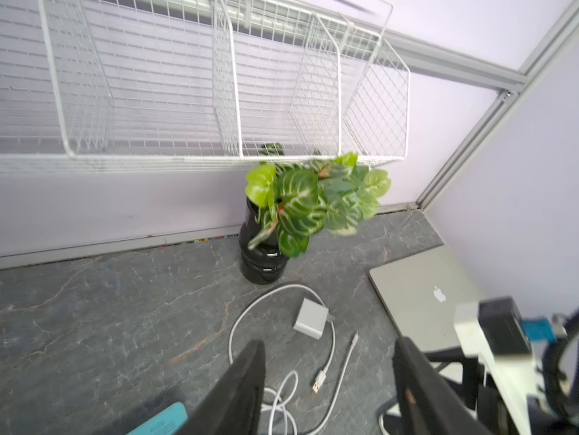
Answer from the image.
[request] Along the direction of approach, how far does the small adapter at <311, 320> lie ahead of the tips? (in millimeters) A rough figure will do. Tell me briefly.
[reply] Around 247 millimeters to go.
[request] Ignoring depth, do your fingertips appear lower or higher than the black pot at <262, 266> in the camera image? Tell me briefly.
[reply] In the camera image, the fingertips appear lower than the black pot at <262, 266>.
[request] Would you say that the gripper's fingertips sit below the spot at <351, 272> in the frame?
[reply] Yes.
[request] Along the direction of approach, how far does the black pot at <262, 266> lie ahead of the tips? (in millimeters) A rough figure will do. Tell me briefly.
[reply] Around 280 millimeters to go.
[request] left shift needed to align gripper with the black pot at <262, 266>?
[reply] Yes.
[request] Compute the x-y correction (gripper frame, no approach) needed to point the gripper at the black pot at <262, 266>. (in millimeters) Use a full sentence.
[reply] It's 108 millimeters left and 181 millimeters down in the gripper's frame.
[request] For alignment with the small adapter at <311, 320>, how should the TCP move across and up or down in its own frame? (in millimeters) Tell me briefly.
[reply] Shift 24 millimeters left and 268 millimeters down.
